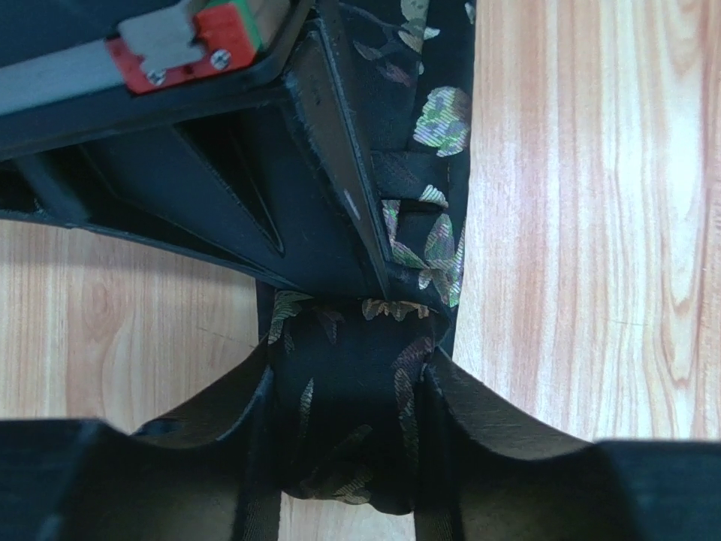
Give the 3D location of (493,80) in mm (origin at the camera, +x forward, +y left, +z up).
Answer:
(157, -42, 61)

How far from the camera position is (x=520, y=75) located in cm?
15.7

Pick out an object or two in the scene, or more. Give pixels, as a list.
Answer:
- tie (351, 441)

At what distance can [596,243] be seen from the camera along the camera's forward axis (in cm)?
15.7

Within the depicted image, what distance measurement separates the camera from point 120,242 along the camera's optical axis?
0.155 metres

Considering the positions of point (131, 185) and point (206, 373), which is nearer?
point (131, 185)

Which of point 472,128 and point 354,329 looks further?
point 472,128

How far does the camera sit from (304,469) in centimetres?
11.4

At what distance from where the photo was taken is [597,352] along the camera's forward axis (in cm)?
15.7

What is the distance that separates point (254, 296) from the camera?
0.156m

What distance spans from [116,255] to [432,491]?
12.0 cm

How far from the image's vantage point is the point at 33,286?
15.5 cm

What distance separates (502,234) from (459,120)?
0.039 meters

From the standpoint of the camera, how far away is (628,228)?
6.20 inches

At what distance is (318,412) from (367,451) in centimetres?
1.5

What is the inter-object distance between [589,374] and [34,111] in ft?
0.526

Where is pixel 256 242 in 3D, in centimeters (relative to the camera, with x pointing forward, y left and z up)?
(11.4, 2.4, 0.7)

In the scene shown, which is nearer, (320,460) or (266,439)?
(266,439)
